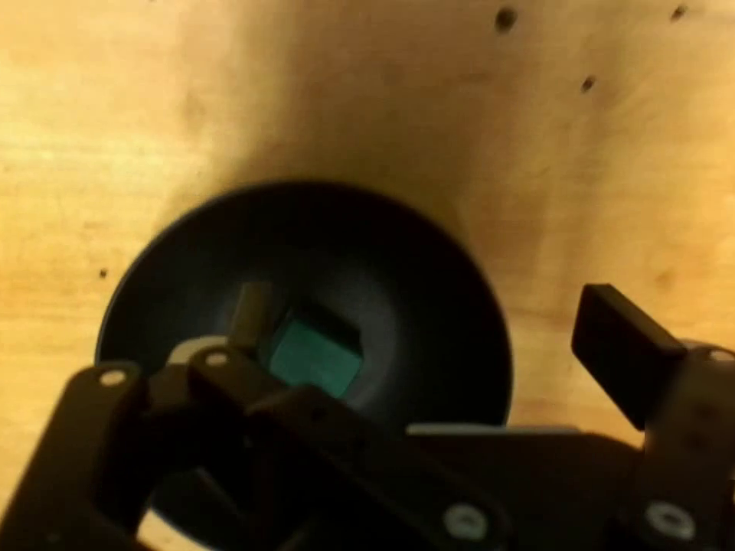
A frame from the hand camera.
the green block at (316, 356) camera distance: 28 centimetres.
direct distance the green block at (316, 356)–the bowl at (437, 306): 7 centimetres.
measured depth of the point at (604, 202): 30 centimetres.
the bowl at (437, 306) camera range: 29 centimetres.
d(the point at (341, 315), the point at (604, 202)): 15 centimetres.
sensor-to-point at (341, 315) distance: 30 centimetres.
